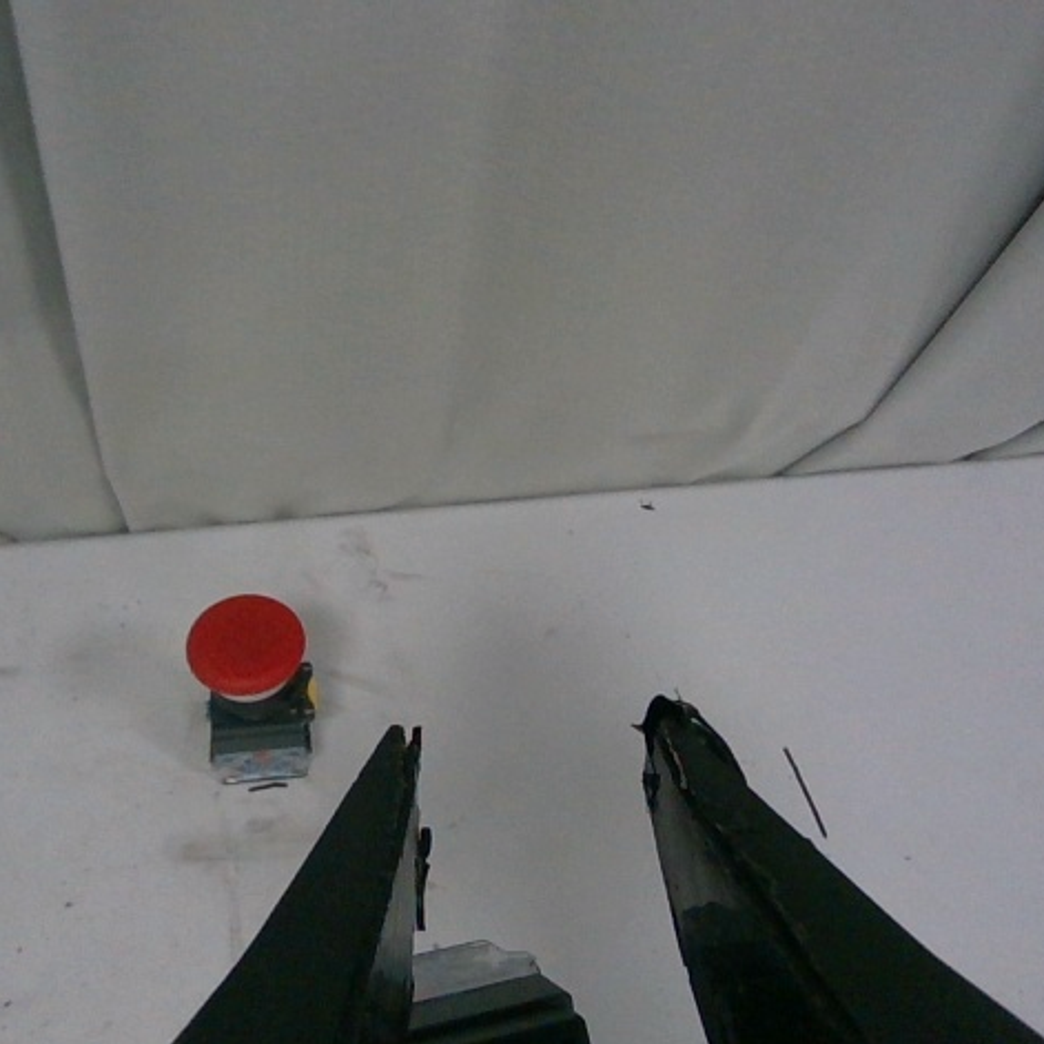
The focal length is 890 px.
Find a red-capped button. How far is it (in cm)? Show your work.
Location: (247, 643)
Edge pixels: (187, 647), (304, 647)
Size in the image = 304 - 187 = 117 px
Real size: about 3.8 cm
Distance from the camera = focal length * real size / size in the image = 890 * 3.8 / 117 = 28.9 cm
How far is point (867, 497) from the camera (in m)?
0.456
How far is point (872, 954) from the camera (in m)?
0.064
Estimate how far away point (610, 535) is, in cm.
42.9
